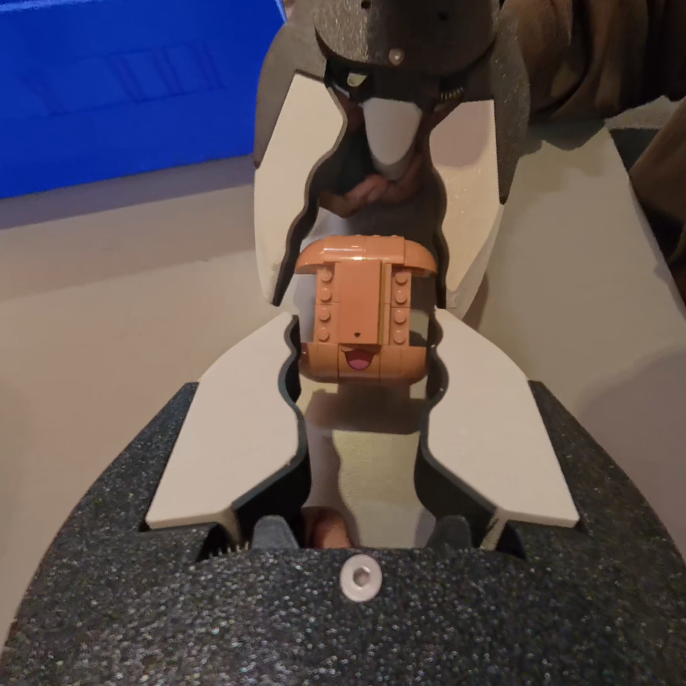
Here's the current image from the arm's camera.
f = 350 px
What depth would a depth sensor at the camera report for pixel (164, 397) (inches)? A rough figure will do.
=> 8 in
What depth would a depth sensor at the camera report for the grey table at pixel (83, 329) (inches)? A rough figure will do.
=> 9 in
What depth would a depth sensor at the camera report for the brown lego model at pixel (360, 307) (inches)? A rough figure will do.
=> 5 in
What depth would a depth sensor at the camera report for pixel (165, 477) (inches)? A rough figure will do.
=> 3 in
What depth would a depth sensor at the camera report for pixel (74, 149) (inches)? A rough figure will do.
=> 10 in
What depth would a depth sensor at the camera report for pixel (356, 218) (inches)? A rough figure will do.
=> 10 in
how far away is pixel (7, 242) from the camera in this shot
In inches, please. A rough figure will do.
=> 10 in
Please tell me the depth of pixel (310, 256) as seen from the camera. In inches, please. A rough figure will do.
=> 6 in
